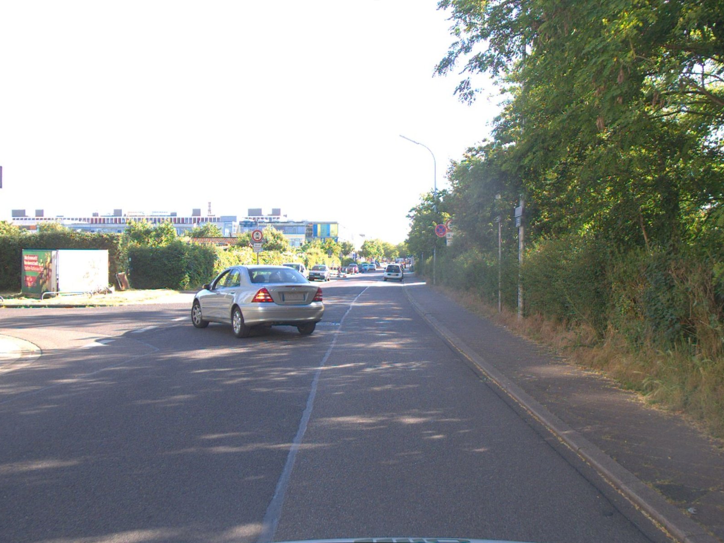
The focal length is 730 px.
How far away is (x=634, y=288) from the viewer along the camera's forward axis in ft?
34.4

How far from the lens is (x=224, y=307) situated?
15748 millimetres

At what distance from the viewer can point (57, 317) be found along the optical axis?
64.7ft

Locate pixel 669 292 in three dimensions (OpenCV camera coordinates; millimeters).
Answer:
(3863, 249, 9111)

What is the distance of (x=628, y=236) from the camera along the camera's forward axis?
543 inches

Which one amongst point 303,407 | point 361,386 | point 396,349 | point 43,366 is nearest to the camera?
point 303,407

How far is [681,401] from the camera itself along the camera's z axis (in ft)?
24.3

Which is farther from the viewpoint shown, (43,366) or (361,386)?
(43,366)

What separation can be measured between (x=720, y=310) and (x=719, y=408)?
1.82 m

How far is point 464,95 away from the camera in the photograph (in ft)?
34.7

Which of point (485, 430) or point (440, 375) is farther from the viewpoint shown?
point (440, 375)

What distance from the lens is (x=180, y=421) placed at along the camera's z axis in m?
6.85

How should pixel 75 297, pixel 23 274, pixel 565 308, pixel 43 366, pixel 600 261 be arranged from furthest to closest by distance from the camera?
pixel 23 274, pixel 75 297, pixel 565 308, pixel 600 261, pixel 43 366

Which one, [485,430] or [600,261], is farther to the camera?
[600,261]

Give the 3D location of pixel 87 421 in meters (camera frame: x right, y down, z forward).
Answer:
(-2.59, 1.34, 6.95)

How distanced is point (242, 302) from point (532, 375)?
734 cm

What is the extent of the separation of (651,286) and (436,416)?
163 inches

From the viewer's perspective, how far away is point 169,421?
6.91 metres

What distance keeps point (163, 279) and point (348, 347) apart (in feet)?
86.4

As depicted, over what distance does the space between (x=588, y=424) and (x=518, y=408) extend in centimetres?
99

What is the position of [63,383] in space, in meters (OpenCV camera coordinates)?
(-3.74, 1.34, 9.23)

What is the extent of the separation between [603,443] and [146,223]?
54.2 meters

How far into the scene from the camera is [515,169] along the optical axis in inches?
511
